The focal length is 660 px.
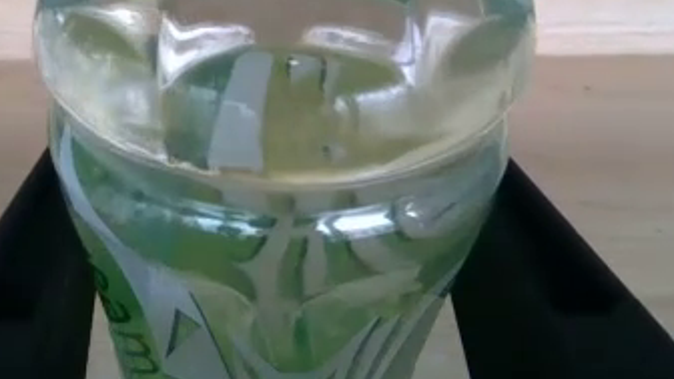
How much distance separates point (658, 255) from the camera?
0.367 m

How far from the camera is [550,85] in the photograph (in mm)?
482

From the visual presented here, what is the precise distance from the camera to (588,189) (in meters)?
0.400

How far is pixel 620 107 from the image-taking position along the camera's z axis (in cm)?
46.4

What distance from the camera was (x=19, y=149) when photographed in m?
0.396

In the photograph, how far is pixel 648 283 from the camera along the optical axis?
353 mm

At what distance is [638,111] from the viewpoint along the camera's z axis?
46.1 centimetres

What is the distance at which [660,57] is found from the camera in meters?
0.518

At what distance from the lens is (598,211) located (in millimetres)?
388
